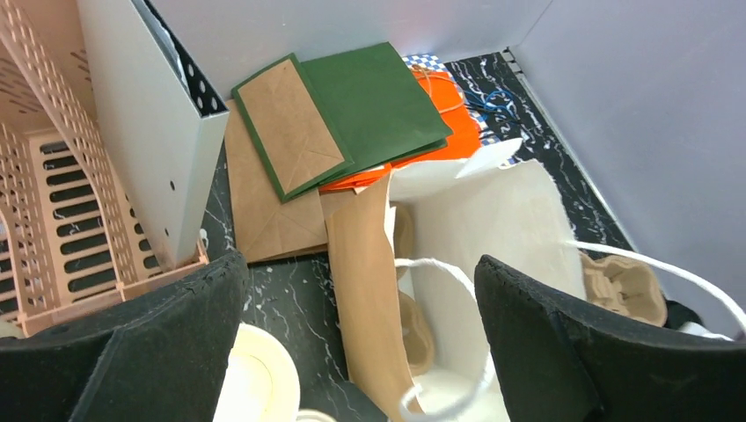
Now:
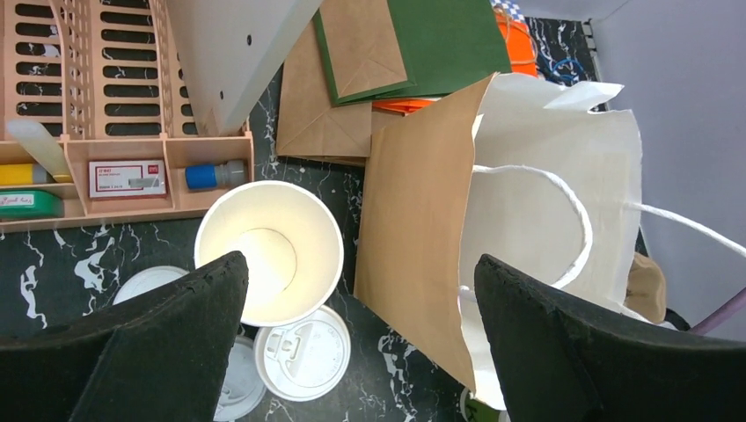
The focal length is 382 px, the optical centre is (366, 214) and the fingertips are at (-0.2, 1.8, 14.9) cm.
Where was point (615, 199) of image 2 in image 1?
[552, 240]
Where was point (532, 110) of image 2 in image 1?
[447, 181]
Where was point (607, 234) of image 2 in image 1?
[557, 275]
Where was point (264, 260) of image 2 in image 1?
[243, 388]
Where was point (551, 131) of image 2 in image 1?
[476, 187]
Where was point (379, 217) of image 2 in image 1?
[348, 298]
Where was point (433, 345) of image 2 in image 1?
out of view
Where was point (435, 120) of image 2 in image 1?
[362, 209]
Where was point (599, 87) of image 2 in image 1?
[498, 149]
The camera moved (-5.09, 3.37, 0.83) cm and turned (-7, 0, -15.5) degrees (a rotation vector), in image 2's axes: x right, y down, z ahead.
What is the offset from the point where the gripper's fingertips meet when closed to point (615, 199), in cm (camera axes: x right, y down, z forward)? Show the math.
Same point in image 1: (552, 240)
Lens distortion: small
With the camera's turn undone = (552, 240) rotated by (7, 0, 15.5) degrees = (543, 242)
Disparity in x = 543 − 615 = -72 px
Pixels from centre = 543 − 366 = 177 px
Depth = (focal length × move right − pixels from centre × move ahead) / disparity = (382 × (-5.09) − 177 × 0.83) / (-72) = (-1944.38 − 146.91) / (-72) = -2091.29 / (-72) = 29.0 cm
Right of the camera ≈ 19.2 cm
Down from the camera ≈ -1.2 cm
From the fingertips = (right, down, depth) − fingertips = (19.2, -1.2, 29.0) − (-0.2, 1.8, 14.9) = (19.4, -3.0, 14.1) cm
Would the fingertips close on that exact spot? no
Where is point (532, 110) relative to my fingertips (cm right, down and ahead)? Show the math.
Same point in image 1: (447, 181)
Lens distortion: small
With the camera's turn undone = (447, 181) rotated by (7, 0, 15.5) degrees = (460, 157)
Disparity in x = 460 − 532 = -72 px
Pixels from centre = 460 − 366 = 94 px
Depth = (focal length × move right − pixels from centre × move ahead) / disparity = (382 × (-5.09) − 94 × 0.83) / (-72) = (-1944.38 − 78.02) / (-72) = -2022.4 / (-72) = 28.1 cm
Right of the camera ≈ 12.4 cm
Down from the camera ≈ -7.8 cm
From the fingertips = (right, down, depth) − fingertips = (12.4, -7.8, 28.1) − (-0.2, 1.8, 14.9) = (12.6, -9.6, 13.2) cm
Would the fingertips close on that exact spot? no
